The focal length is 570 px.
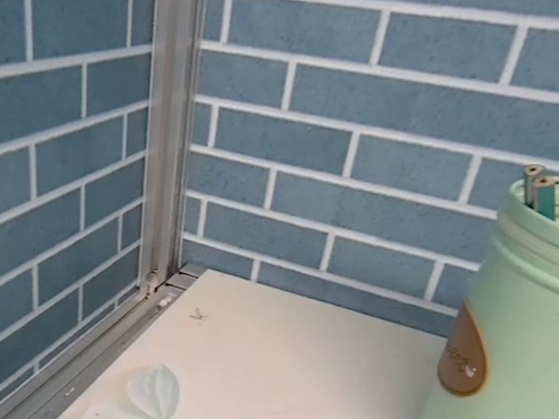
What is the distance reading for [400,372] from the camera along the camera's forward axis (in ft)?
1.454

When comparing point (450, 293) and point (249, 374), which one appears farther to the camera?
point (450, 293)

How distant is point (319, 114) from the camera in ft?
1.585

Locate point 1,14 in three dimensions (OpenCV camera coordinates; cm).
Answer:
(-16.7, -10.8, 34.2)

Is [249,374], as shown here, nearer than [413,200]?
Yes

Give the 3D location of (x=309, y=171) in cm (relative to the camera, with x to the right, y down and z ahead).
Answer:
(1.9, -2.4, 49.7)

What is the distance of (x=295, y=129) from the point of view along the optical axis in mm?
491

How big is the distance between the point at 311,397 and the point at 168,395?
98mm

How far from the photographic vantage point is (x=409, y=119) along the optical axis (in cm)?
47.0

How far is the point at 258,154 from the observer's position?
0.503 metres

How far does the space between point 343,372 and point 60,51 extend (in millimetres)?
292

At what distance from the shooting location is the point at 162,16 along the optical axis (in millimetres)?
490

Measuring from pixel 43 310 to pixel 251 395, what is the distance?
0.177 meters

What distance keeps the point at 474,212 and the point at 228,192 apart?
0.194 metres

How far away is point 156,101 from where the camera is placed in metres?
0.509

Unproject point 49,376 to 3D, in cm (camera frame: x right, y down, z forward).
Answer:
(-16.3, 11.0, 37.3)

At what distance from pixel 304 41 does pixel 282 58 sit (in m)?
0.019

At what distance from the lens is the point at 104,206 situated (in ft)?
1.568

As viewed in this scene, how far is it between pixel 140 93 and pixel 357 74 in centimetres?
17.4

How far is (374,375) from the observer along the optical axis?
1.418ft
